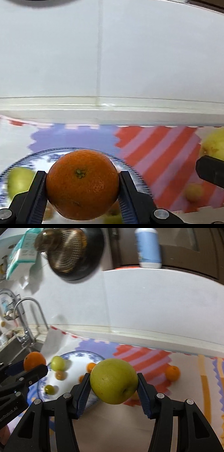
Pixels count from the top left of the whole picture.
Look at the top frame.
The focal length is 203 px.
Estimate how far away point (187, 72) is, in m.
0.335
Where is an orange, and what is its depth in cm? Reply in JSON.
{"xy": [82, 185], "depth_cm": 9.5}
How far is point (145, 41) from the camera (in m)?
0.308
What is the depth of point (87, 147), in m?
0.343
